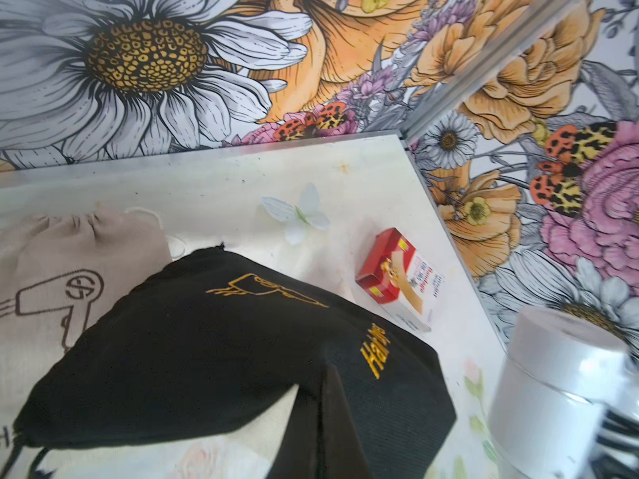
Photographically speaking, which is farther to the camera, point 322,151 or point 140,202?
point 322,151

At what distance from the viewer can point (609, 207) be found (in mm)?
456

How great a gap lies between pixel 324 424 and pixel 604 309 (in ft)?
2.243

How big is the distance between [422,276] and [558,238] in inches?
11.97

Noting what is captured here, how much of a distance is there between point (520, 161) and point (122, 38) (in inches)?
25.88

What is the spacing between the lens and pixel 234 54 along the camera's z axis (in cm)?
29.3

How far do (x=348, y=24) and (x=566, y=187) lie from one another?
486 mm

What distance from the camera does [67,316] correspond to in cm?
21.2

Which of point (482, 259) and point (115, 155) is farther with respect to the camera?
point (482, 259)

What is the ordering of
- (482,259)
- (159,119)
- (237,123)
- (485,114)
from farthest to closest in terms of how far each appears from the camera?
(482,259) > (485,114) > (237,123) > (159,119)

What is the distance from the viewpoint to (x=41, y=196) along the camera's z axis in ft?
0.957

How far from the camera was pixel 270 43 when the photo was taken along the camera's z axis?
30.0cm

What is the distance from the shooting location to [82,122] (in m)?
0.289

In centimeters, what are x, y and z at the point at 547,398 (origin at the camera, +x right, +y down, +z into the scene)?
(17.3, 11.2, 20.5)

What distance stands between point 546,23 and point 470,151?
0.754ft

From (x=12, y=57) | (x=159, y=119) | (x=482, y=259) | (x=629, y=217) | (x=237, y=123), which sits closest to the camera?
(x=12, y=57)

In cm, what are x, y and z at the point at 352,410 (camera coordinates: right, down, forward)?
(1.2, 5.6, 9.6)

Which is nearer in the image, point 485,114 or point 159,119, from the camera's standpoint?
point 159,119

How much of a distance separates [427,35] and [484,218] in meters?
0.397

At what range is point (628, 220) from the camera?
1.453ft

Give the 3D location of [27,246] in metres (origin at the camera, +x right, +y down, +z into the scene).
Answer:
(-0.241, 0.005, 0.224)

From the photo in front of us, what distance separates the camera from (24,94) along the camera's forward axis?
23.9 centimetres

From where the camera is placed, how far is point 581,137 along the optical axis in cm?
45.9
